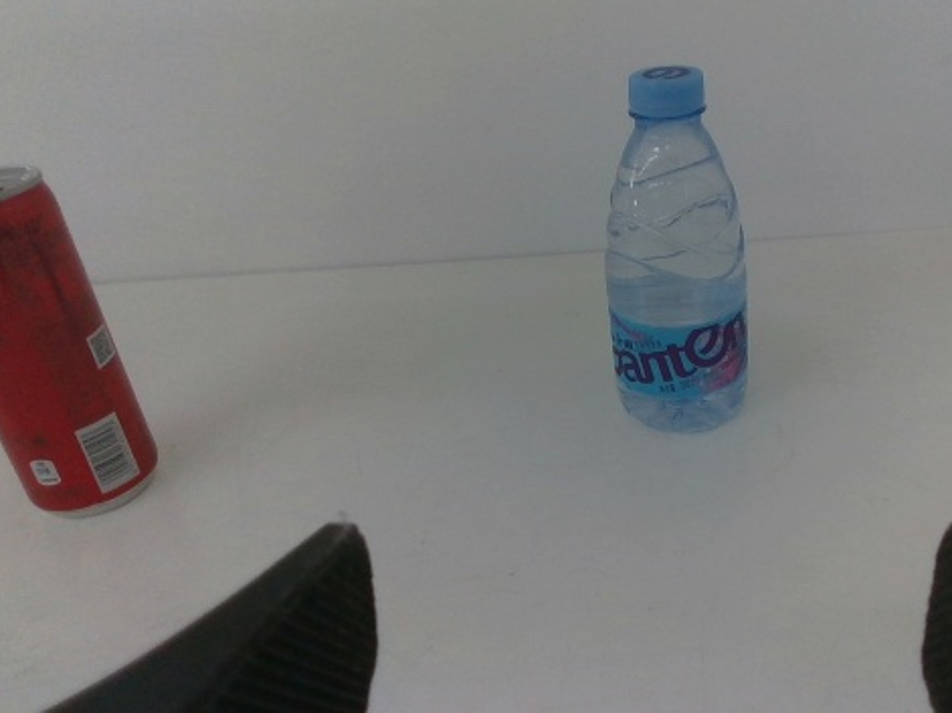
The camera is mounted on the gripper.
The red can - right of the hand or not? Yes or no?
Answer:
No
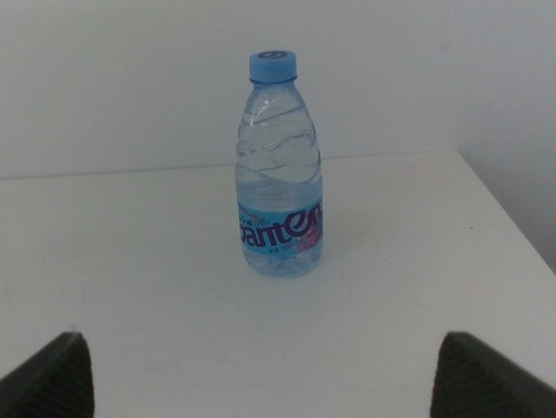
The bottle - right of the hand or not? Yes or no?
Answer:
Yes
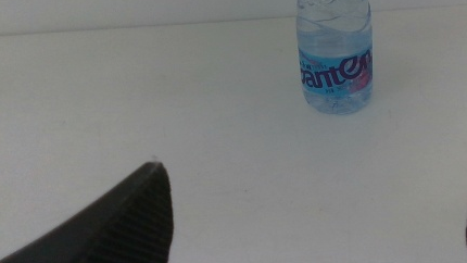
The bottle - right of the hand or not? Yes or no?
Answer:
Yes
